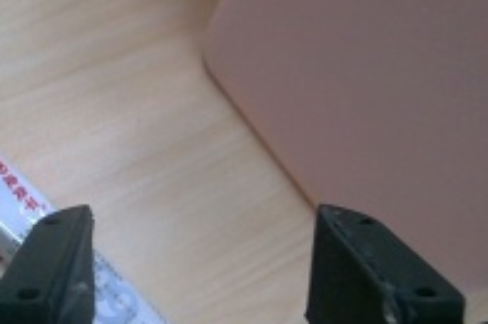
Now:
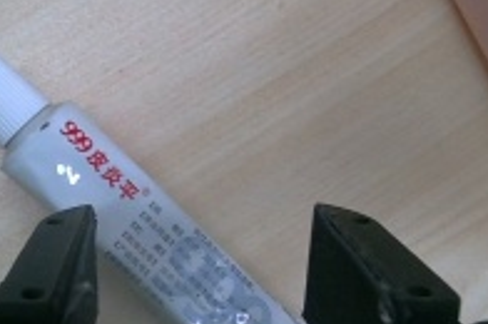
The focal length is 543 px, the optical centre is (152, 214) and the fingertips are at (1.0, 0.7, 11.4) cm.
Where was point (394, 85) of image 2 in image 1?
[219, 171]
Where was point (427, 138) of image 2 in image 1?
[245, 204]
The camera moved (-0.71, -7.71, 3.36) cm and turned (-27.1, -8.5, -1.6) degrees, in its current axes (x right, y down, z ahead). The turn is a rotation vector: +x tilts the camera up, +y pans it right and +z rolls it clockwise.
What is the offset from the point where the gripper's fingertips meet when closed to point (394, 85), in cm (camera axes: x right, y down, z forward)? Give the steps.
In image 1: (219, 171)
Lens distortion: small
Without the rotation = (219, 171) rotated by (27.1, 8.5, 1.6) degrees = (329, -124)
Disparity in y = -124 - 85 = -209 px
Pixels from centre = -124 - 214 = -338 px
Depth = (focal length × move down - pixels from centre × move ahead) / disparity = (543 × (-7.71) - (-338) × 3.36) / (-209) = (-4186.53 - (-1135.68)) / (-209) = -3050.85 / (-209) = 14.6 cm
Right of the camera = (x - centre x) × depth / focal length = (394 - 152) × 14.6 / 543 = 6.5 cm
Down from the camera = (y - centre y) × depth / focal length = (85 - 214) × 14.6 / 543 = -3.5 cm
From the fingertips = (right, down, depth) - fingertips = (6.5, -3.5, 14.6) - (1.0, 0.7, 11.4) = (5.5, -4.2, 3.2) cm
Would the fingertips close on that exact spot? no
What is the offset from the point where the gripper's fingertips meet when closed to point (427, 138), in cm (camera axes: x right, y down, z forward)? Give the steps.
In image 1: (245, 204)
Lens distortion: small
Without the rotation = (245, 204) rotated by (27.1, 8.5, 1.6) degrees = (356, -79)
Disparity in y = -79 - 138 = -217 px
Pixels from centre = -79 - 214 = -293 px
Depth = (focal length × move down - pixels from centre × move ahead) / disparity = (543 × (-7.71) - (-293) × 3.36) / (-217) = (-4186.53 - (-984.48)) / (-217) = -3202.05 / (-217) = 14.8 cm
Right of the camera = (x - centre x) × depth / focal length = (427 - 152) × 14.8 / 543 = 7.5 cm
Down from the camera = (y - centre y) × depth / focal length = (138 - 214) × 14.8 / 543 = -2.1 cm
From the fingertips = (right, down, depth) - fingertips = (7.5, -2.1, 14.8) - (1.0, 0.7, 11.4) = (6.5, -2.8, 3.4) cm
Would the fingertips close on that exact spot? no
